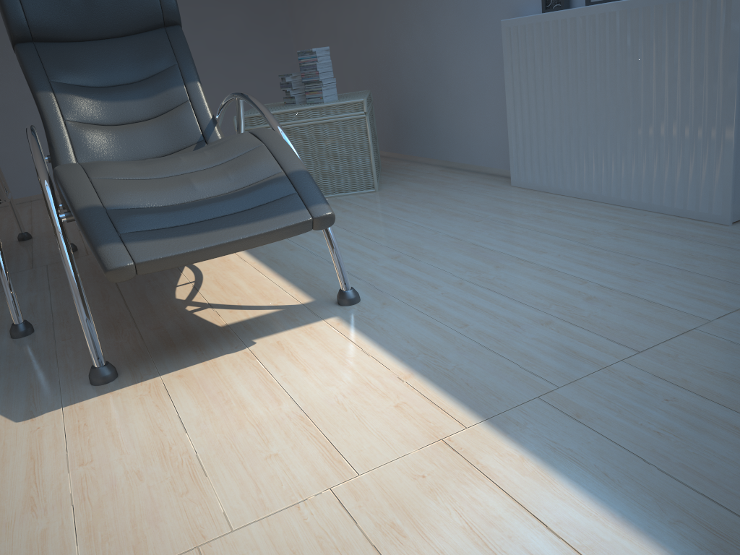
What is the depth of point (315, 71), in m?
3.56
